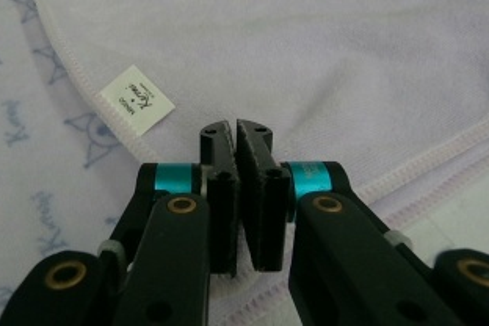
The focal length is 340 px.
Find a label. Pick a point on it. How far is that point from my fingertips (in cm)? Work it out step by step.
Where the fingertips would meet: pixel (223, 157), depth ≈ 11.2 cm
Label: pixel (135, 99), depth ≈ 15.9 cm
Forward = object depth - fingertip depth = 15.9 - 11.2 = 4.7 cm
Right of the fingertips ≈ -3.7 cm
Down from the fingertips ≈ -2.4 cm
Distance = √(forward² + right² + down²) = √(4.7² + (-3.7)² + (-2.4)²) = 6.4 cm
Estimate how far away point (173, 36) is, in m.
0.181
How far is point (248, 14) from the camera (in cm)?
18.7
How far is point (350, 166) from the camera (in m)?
0.133
